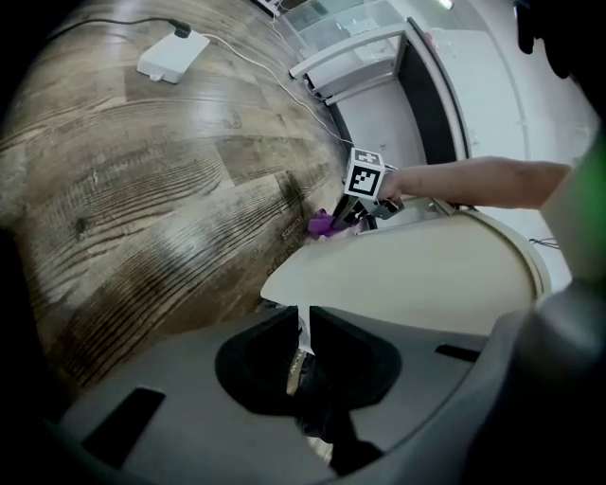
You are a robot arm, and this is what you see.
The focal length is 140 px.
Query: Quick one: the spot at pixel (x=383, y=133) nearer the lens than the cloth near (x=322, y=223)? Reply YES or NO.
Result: NO
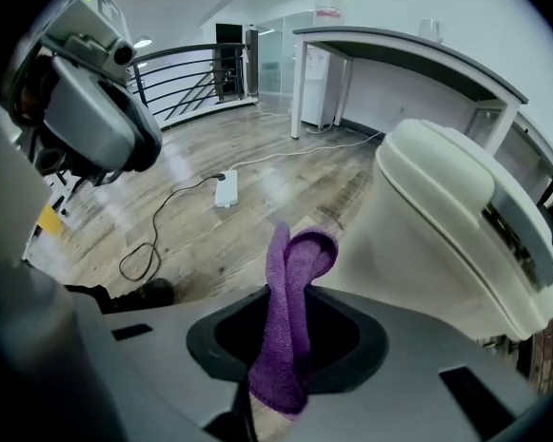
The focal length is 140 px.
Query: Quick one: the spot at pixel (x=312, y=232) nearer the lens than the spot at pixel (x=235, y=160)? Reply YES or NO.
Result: YES
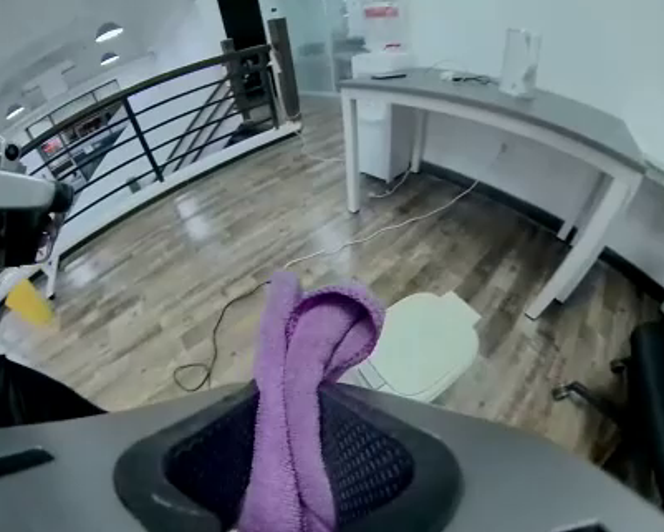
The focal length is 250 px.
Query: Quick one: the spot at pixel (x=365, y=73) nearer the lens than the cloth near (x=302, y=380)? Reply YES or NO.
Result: NO
